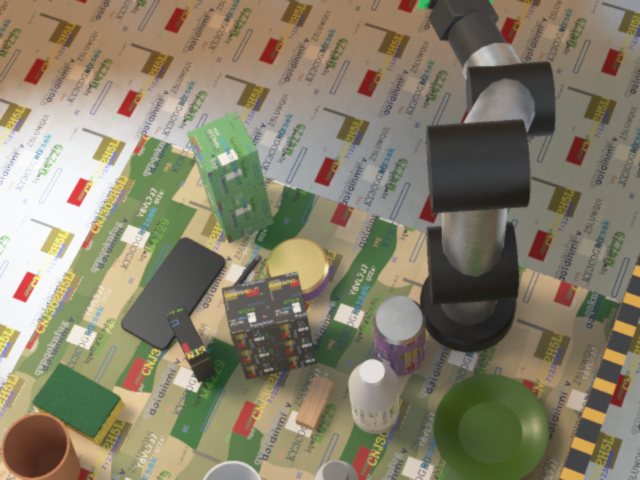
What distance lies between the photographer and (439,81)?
9.424 feet

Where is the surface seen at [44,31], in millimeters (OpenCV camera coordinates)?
(-645, -488, 3006)

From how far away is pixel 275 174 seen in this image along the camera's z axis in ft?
9.18

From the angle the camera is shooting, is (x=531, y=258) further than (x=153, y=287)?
Yes

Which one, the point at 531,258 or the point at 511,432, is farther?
the point at 531,258

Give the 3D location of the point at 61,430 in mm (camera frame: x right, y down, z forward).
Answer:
(-324, 239, 1609)

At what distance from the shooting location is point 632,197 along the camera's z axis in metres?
2.71

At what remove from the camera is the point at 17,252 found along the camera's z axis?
9.046 ft

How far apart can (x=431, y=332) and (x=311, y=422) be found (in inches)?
7.87

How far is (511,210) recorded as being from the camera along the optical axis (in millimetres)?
2721

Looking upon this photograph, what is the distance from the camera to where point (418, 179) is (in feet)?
9.08

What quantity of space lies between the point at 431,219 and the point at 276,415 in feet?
3.65

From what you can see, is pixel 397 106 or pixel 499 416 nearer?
pixel 499 416

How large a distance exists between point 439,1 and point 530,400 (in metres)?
0.55

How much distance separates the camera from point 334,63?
2912 millimetres

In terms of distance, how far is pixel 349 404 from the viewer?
168.5cm

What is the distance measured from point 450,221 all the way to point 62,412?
57.7cm
